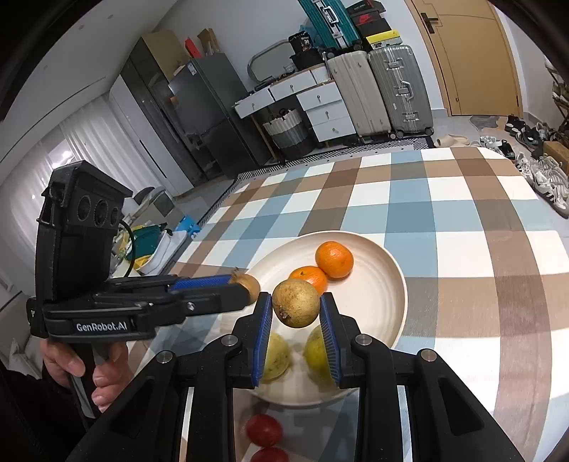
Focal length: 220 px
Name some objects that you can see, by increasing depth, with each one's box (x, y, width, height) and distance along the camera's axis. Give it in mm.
- white round plate: [218, 231, 189, 176], 202 mm
- silver suitcase: [327, 51, 64, 85], 1167 mm
- silver suitcase: [368, 44, 66, 94], 1323 mm
- gray refrigerator: [169, 53, 102, 125], 1599 mm
- laundry basket: [263, 109, 52, 51], 1745 mm

